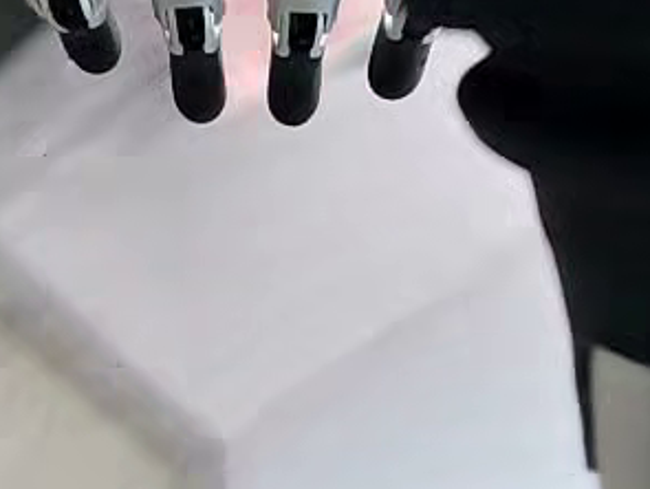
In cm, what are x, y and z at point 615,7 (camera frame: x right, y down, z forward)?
(2.4, -2.0, 6.0)

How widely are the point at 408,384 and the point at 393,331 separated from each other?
0.116 metres

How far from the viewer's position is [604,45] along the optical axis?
0.064 m

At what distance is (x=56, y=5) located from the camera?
16.4 cm

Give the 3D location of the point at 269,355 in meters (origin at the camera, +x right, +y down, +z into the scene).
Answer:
(-0.101, 0.202, 1.242)

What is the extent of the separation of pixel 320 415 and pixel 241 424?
190 millimetres

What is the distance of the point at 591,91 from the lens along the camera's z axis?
0.231 ft

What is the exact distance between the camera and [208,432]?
1.320 m

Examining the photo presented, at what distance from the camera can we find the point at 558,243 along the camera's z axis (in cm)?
8.2

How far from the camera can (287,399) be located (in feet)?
4.133

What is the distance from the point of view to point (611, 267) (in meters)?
0.078

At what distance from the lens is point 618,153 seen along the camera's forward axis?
2.80 inches

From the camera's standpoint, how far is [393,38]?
190 millimetres

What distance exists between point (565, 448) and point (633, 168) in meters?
0.970

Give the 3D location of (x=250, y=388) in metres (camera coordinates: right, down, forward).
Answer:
(-0.140, 0.268, 1.272)
